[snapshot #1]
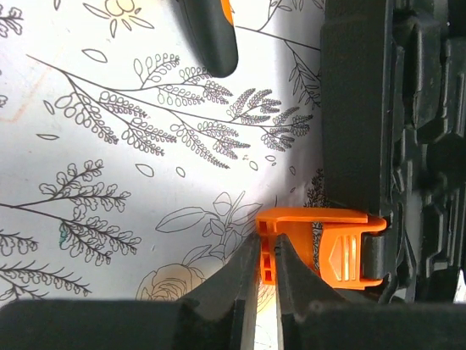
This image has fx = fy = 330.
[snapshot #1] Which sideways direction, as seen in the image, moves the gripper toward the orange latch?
right
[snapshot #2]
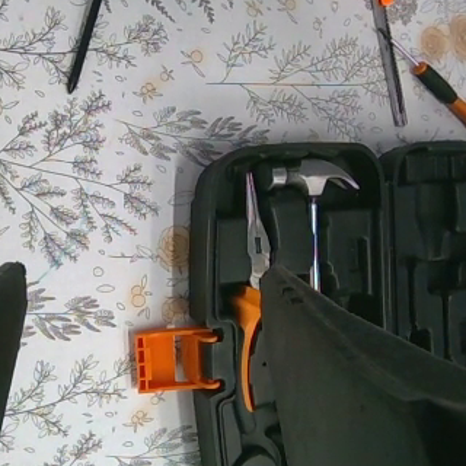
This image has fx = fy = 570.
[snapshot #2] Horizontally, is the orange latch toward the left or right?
left
